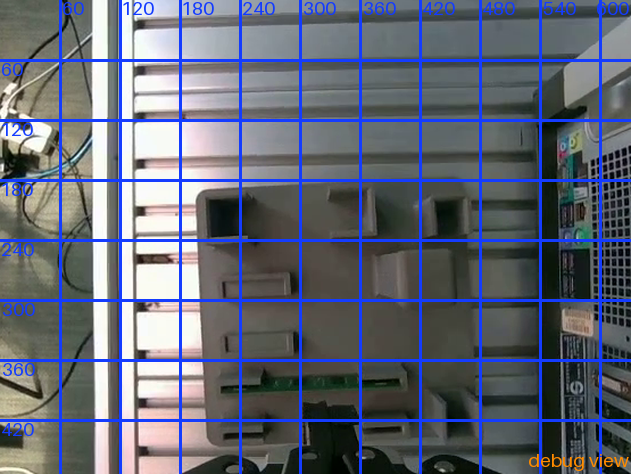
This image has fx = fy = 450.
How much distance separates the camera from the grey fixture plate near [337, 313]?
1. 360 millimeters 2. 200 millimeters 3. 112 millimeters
1
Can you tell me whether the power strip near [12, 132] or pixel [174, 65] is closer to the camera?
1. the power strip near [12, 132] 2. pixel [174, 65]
2
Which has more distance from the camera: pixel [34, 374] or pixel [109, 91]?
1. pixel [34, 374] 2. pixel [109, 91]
1
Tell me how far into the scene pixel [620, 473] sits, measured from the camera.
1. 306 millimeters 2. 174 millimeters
1
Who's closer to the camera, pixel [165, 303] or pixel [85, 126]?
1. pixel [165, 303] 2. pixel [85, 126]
1
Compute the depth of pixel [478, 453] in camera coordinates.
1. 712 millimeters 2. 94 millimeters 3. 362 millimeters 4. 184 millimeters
3
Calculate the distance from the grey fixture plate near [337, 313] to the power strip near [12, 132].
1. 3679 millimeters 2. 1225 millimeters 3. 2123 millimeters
2
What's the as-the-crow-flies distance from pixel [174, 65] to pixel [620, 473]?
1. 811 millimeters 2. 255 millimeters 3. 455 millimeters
3
